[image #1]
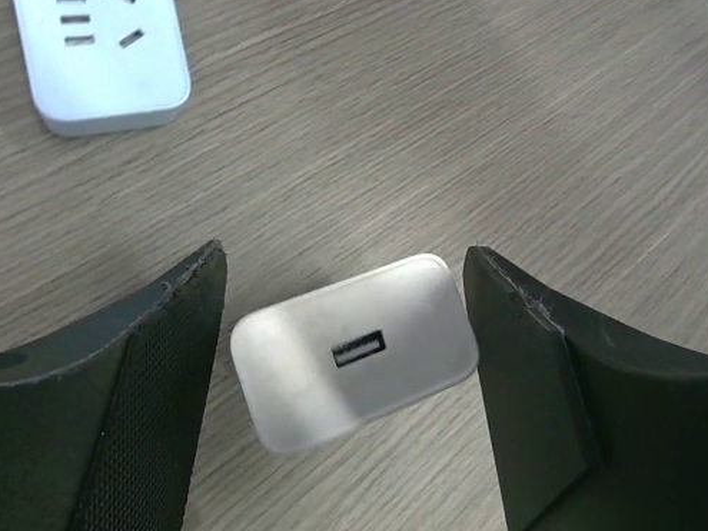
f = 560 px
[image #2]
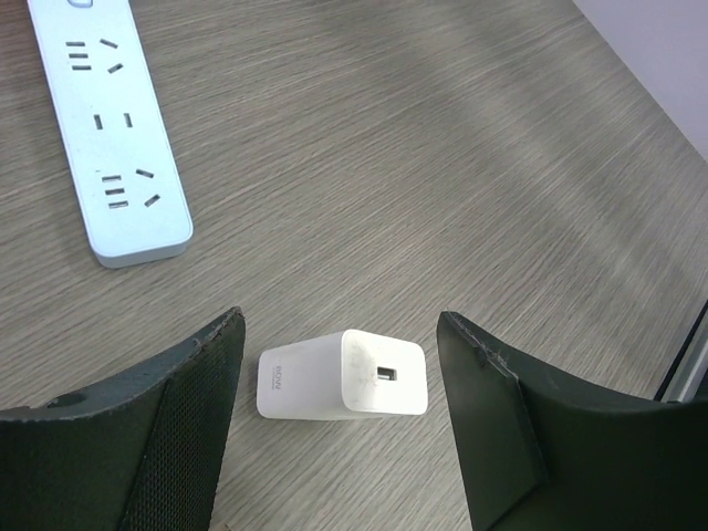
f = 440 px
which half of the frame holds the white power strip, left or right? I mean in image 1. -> left
